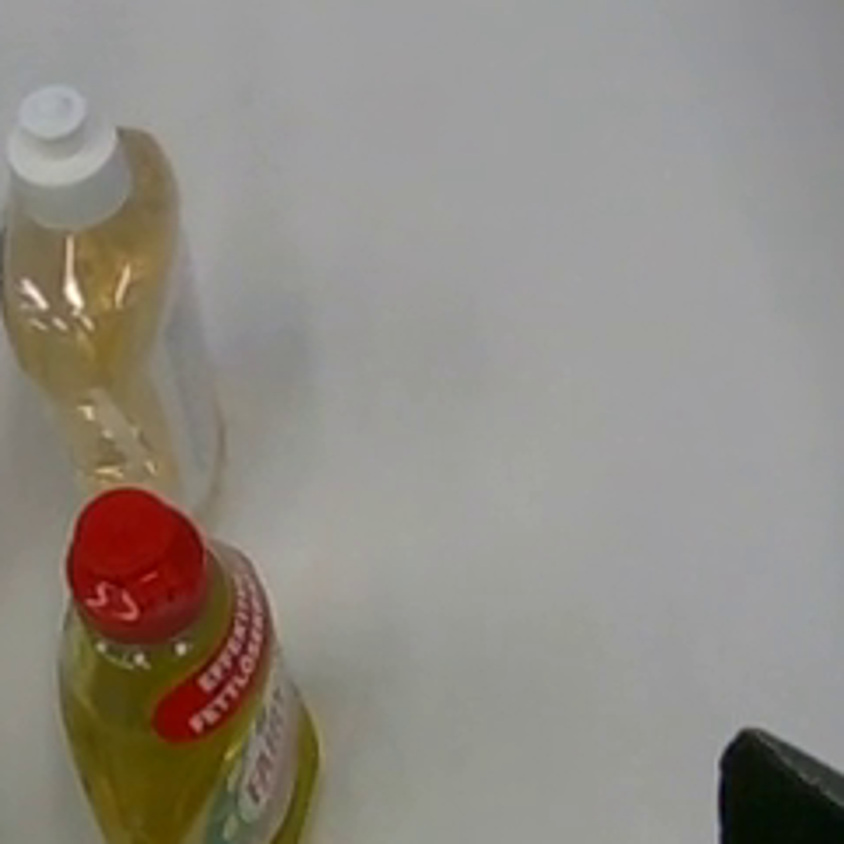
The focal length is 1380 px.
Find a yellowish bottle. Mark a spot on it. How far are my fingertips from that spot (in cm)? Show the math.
Where the fingertips would meet: at (290, 745), depth ≈ 14.9 cm
Yellowish bottle: at (96, 281), depth ≈ 38.0 cm
Forward = object depth - fingertip depth = 38.0 - 14.9 = 23.1 cm
Right of the fingertips ≈ -6.0 cm
Down from the fingertips ≈ -9.7 cm
Total distance = √(forward² + right² + down²) = √(23.1² + (-6.0)² + (-9.7)²) = 25.8 cm
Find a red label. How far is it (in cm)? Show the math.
Position in the image: (211, 695)
Opposite edges: (187, 742), (258, 586)
Apparent size = √((258 - 187)² + (742 - 586)²) = 171 px
Real size ≈ 4.0 cm
Distance from the camera = focal length · real size / apparent size = 1380 · 4.0 / 171 = 32.3 cm
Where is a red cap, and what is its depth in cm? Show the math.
Position in the image: (134, 548)
Opposite edges: (136, 492), (136, 642)
Apparent size = 642 - 492 = 150 px
Real size ≈ 3.2 cm
Distance from the camera = focal length · real size / apparent size = 1380 · 3.2 / 150 = 29.4 cm
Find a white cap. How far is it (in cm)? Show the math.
Position in the image: (64, 152)
Opposite edges: (39, 93), (88, 224)
Apparent size = √((88 - 39)² + (224 - 93)²) = 140 px
Real size ≈ 3.6 cm
Distance from the camera = focal length · real size / apparent size = 1380 · 3.6 / 140 = 35.5 cm
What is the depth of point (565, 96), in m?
0.61
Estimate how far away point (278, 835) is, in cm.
40.8
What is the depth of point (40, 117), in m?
0.36
